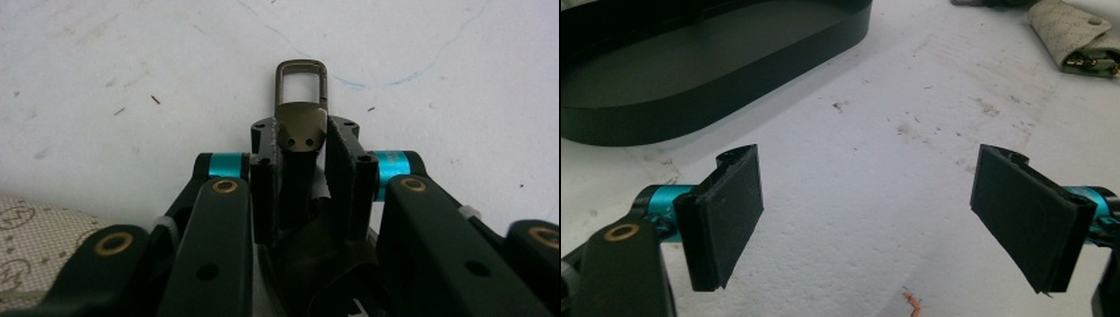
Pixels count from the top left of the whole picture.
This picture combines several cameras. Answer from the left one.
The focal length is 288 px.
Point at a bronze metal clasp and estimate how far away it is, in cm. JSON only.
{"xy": [301, 99], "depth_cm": 12.0}
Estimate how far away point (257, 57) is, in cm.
12.7
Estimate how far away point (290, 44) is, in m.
0.130
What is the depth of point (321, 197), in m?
0.095
